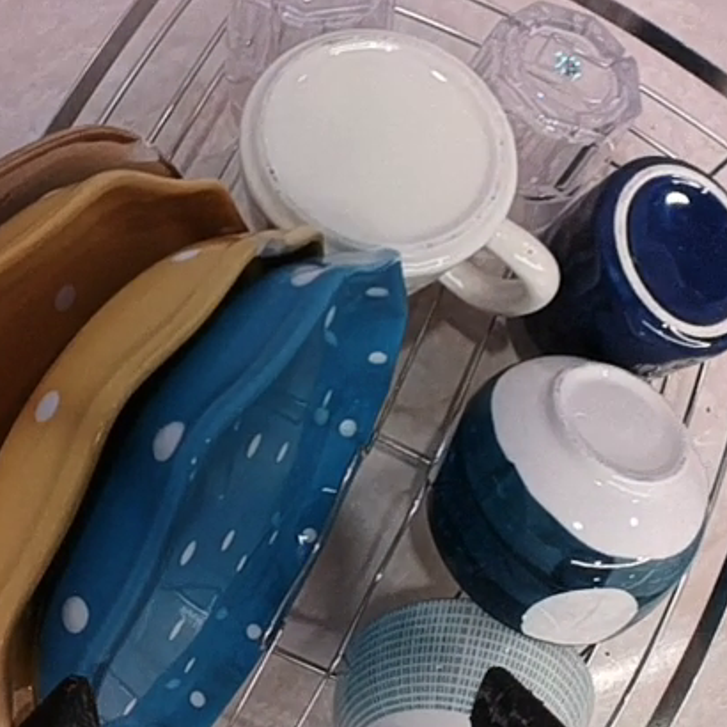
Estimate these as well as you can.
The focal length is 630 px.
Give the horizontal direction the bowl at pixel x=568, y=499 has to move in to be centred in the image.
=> left
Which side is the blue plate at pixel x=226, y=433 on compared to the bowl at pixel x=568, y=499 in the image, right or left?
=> left
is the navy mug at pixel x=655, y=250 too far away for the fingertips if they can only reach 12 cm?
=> Yes
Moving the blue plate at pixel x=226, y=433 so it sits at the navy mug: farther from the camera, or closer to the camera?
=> farther
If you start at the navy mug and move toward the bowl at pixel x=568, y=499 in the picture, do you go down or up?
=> down
